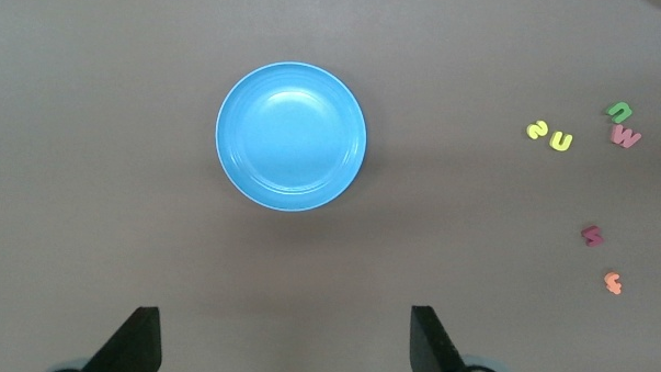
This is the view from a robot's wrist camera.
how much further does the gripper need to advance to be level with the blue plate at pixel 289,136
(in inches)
Roughly 16.3 in ahead of the tips.
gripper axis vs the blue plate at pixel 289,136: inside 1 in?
No
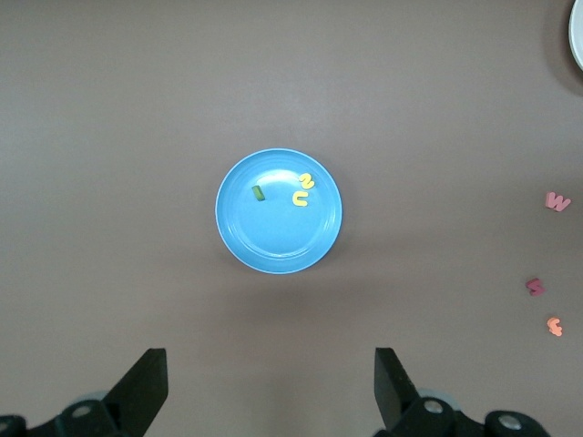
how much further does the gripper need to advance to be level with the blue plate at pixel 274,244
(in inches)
Roughly 16.1 in ahead of the tips.
